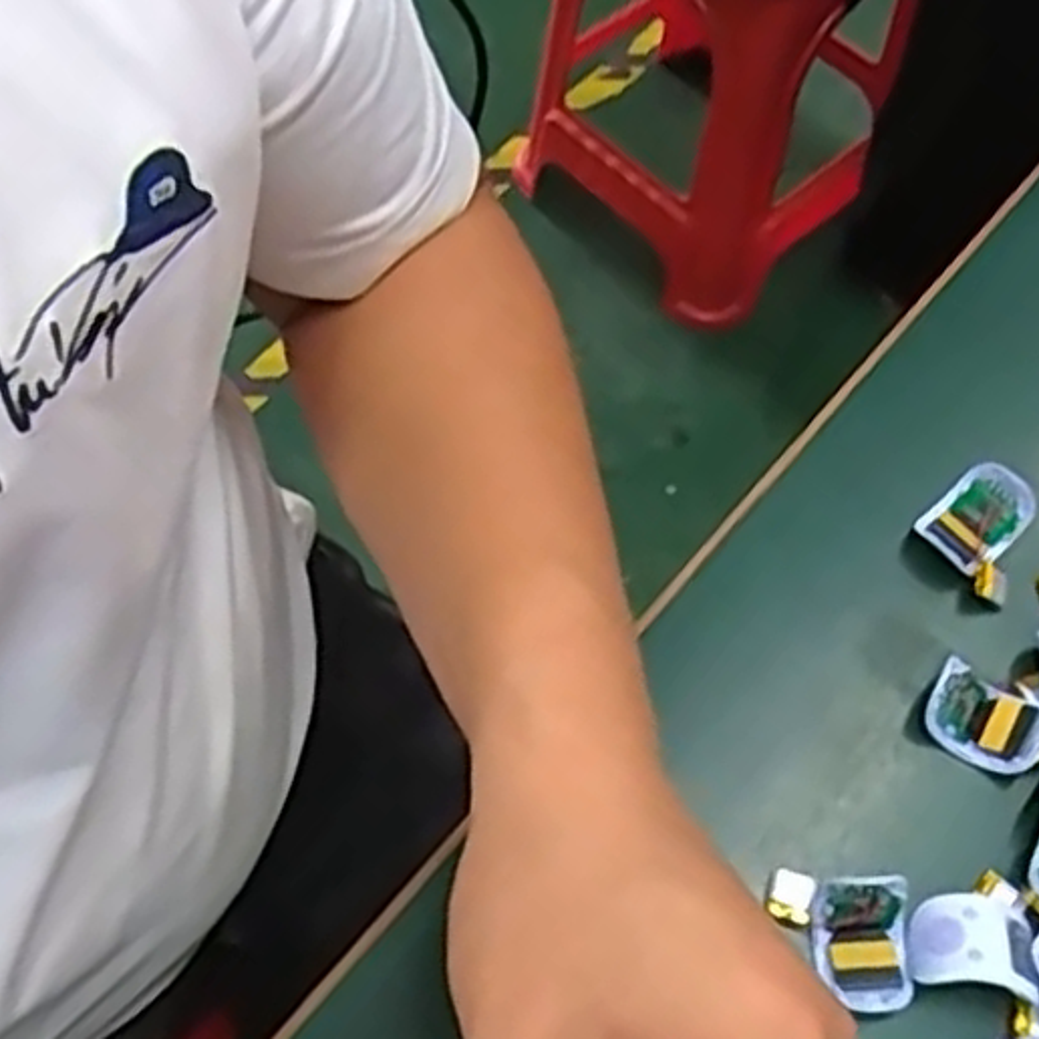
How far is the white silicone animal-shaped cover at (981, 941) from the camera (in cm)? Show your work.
Endpoints: (906, 948), (1031, 948)
Physical span ≈ 4.1 cm
Span in the image = 1031 − 906 = 125 px
Focal length ≈ 1230 px
Depth = focal length × physical span ÷ span in the image = 1230 × 4.1 ÷ 125 = 40.3 cm
